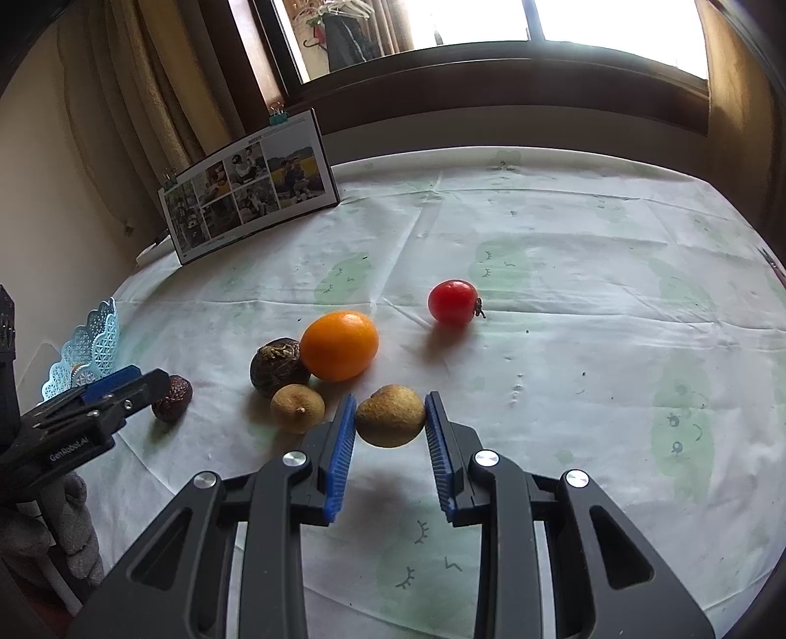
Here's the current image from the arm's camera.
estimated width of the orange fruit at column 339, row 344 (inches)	1.7
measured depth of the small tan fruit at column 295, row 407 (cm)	14.1
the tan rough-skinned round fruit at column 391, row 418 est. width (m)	0.027
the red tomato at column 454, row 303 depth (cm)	16.7
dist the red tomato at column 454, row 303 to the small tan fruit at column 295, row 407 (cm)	10.2
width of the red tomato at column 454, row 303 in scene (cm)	2.9
